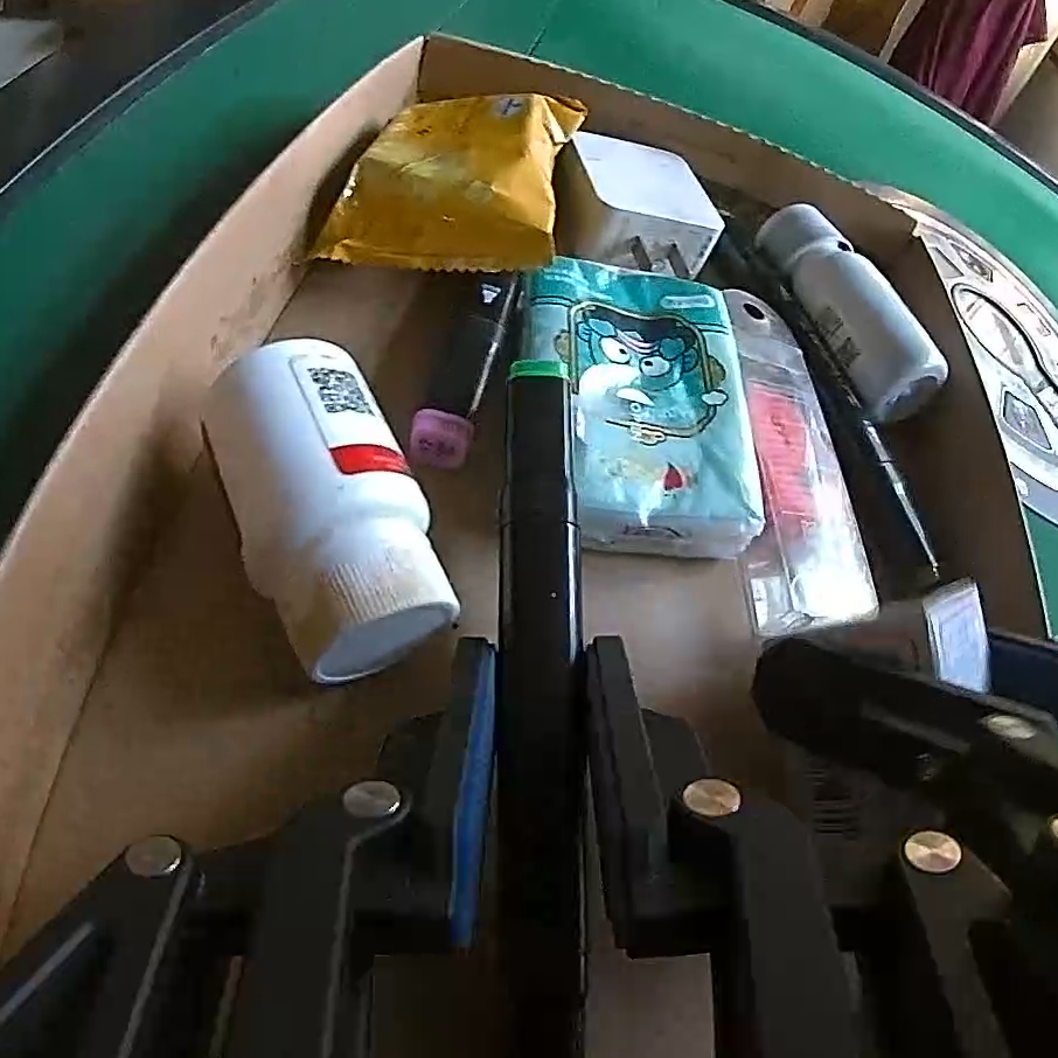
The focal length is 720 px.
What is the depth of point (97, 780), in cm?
10.1
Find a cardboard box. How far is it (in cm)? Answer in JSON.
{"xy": [124, 689], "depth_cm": 11.2}
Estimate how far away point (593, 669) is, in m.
0.111
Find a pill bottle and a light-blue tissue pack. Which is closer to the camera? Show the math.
Pill bottle: at (325, 500), depth ≈ 10.8 cm
Light-blue tissue pack: at (649, 353), depth ≈ 16.9 cm
Comparison: 10.8 < 16.9
Answer: pill bottle
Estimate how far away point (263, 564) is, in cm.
10.7
